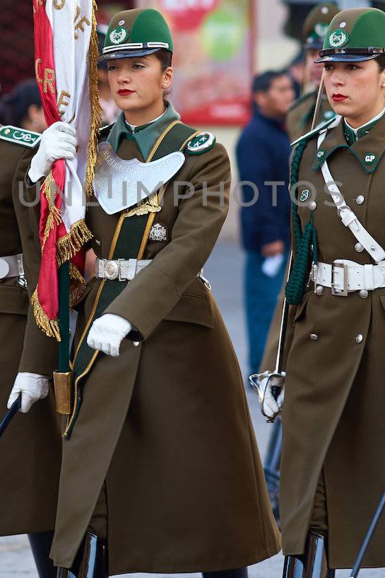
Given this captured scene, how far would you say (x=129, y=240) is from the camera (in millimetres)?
11429

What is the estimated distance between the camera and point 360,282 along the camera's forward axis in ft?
37.1

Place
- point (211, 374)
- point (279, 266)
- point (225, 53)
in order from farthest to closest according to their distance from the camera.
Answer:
1. point (225, 53)
2. point (279, 266)
3. point (211, 374)

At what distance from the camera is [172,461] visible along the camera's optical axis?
11.3 m

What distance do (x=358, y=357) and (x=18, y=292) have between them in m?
1.22

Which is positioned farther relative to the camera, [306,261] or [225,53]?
[225,53]

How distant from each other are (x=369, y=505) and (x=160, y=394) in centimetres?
70

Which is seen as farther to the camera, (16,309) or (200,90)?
(200,90)

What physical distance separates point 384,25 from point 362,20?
137 mm

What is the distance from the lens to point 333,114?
17895mm

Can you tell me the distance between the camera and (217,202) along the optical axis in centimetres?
1136

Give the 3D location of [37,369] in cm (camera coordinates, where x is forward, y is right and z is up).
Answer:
(1141, -44, -23)

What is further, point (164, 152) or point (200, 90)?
point (200, 90)

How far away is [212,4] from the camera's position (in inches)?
1779

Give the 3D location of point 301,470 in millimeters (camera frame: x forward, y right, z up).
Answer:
(11150, 305, -509)

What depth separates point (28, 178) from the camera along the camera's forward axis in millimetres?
11697

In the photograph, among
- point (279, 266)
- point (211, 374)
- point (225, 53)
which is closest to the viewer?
point (211, 374)

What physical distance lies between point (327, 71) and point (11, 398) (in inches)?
52.7

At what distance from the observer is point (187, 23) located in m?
45.5

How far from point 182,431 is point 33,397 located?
44 centimetres

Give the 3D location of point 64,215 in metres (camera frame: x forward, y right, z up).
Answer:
(11.40, -0.37, 0.21)

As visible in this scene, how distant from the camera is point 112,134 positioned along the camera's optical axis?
11773 mm

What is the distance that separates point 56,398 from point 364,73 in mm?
1293
